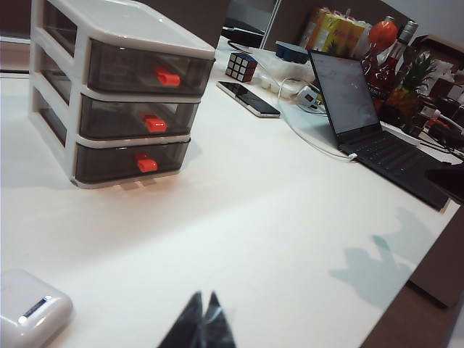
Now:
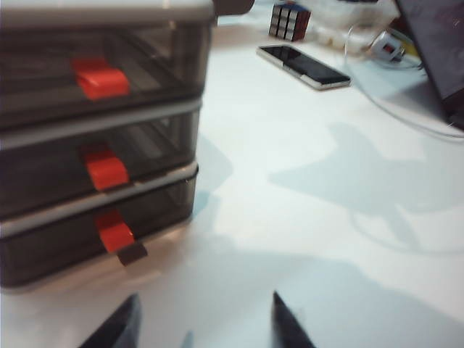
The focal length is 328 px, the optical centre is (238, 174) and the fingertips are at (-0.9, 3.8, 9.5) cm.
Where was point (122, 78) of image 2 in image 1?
[177, 78]
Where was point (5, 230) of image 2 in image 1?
[101, 144]
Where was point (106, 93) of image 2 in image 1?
[170, 83]
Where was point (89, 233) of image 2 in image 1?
[131, 161]
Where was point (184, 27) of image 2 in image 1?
[196, 60]
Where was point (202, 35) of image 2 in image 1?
[207, 66]
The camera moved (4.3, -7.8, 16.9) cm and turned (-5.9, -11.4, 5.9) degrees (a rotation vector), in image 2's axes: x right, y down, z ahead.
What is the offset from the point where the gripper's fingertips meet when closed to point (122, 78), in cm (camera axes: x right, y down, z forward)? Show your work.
In image 1: (177, 78)
Lens distortion: small
Corrected for the turn = (177, 78) rotated by (5.9, 11.4, -5.9) degrees = (231, 46)
Disparity in x = 231 - 122 = 109 px
Pixels from centre = 231 - 238 = -7 px
Depth = (focal length * move right - pixels from centre * move ahead) / disparity = (328 * 4.3 - (-7) * 16.9) / 109 = (1410.4 - (-118.3)) / 109 = 1528.7 / 109 = 14.0 cm
Right of the camera = (x - centre x) * depth / focal length = (122 - 238) * 14.0 / 328 = -5.0 cm
Down from the camera = (y - centre y) * depth / focal length = (78 - 174) * 14.0 / 328 = -4.1 cm
Offset = (right, down, depth) - fingertips = (-5.0, -4.1, 14.0) - (-0.9, 3.8, 9.5) = (-4.1, -7.9, 4.5) cm
Between the fingers? no
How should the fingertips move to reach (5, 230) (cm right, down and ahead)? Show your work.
In image 1: (101, 144)
Lens distortion: small
Corrected for the turn = (101, 144) rotated by (5.9, 11.4, -5.9) degrees = (168, 123)
Disparity in x = 168 - 5 = 163 px
Pixels from centre = 168 - 238 = -70 px
Depth = (focal length * move right - pixels from centre * move ahead) / disparity = (328 * 4.3 - (-70) * 16.9) / 163 = (1410.4 - (-1183)) / 163 = 2593.4 / 163 = 15.9 cm
Right of the camera = (x - centre x) * depth / focal length = (5 - 238) * 15.9 / 328 = -11.3 cm
Down from the camera = (y - centre y) * depth / focal length = (230 - 174) * 15.9 / 328 = 2.7 cm
Offset = (right, down, depth) - fingertips = (-11.3, 2.7, 15.9) - (-0.9, 3.8, 9.5) = (-10.4, -1.1, 6.4) cm
Between the fingers? no
